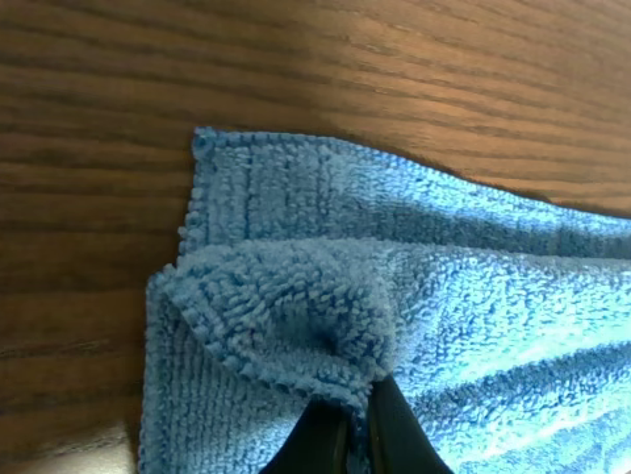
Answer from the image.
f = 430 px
1. How far would I have to move to get from the surface at column 247, row 353 to the surface at column 179, row 431 in a straight line (meters)?
It comes to 0.024 m.
2. Guess how far the surface at column 109, row 419 is from the lens. (in meters)
0.093 m or so.
3. So how far away from us is the surface at column 164, row 45 in this picture (meters)?
0.091 m, roughly.
4. Distance from camera: which is greater, the surface at column 546, row 378 or the surface at column 80, row 391?
It would be the surface at column 546, row 378.
5. What's the distance from my viewpoint to the surface at column 176, row 195 (meters)?
Roughly 0.095 m.
